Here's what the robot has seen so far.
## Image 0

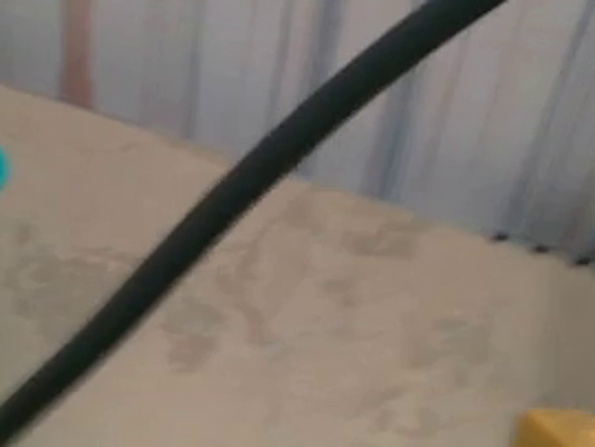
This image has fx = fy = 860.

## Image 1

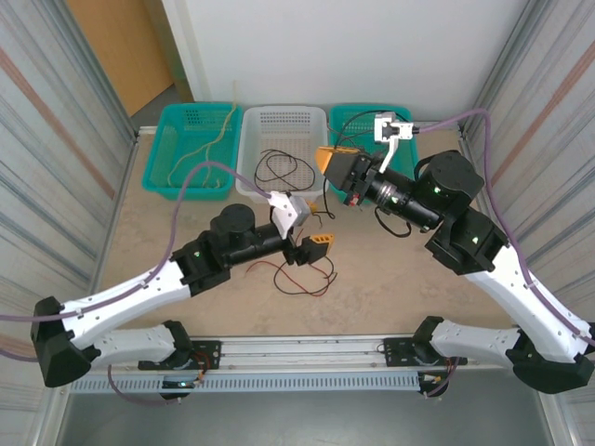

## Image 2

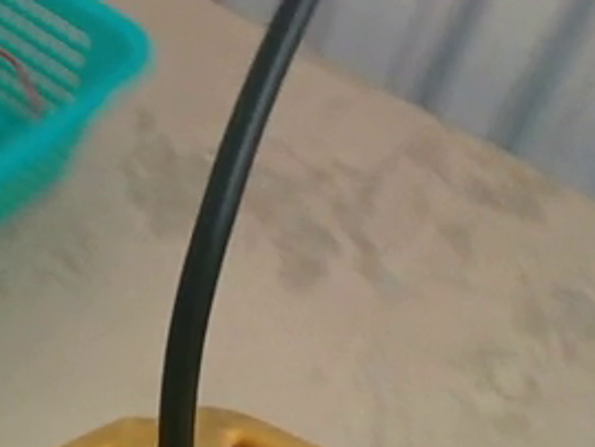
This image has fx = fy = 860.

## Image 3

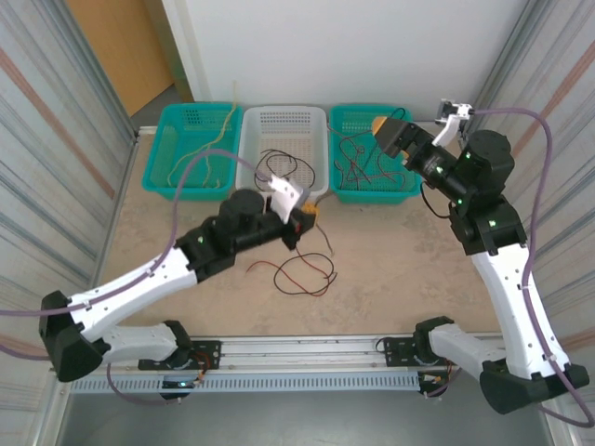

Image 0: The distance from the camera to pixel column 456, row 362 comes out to 56.7 cm.
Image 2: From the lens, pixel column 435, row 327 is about 52.9 cm away.
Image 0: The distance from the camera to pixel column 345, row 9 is 67.5 cm.
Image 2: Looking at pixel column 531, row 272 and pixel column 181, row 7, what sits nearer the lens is pixel column 531, row 272.
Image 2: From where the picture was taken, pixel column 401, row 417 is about 47.9 cm away.
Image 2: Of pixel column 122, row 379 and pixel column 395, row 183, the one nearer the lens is pixel column 122, row 379.
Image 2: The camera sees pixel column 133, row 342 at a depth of 46.0 cm.
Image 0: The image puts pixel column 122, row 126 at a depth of 70.8 cm.
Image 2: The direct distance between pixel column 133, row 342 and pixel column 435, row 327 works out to 18.0 cm.
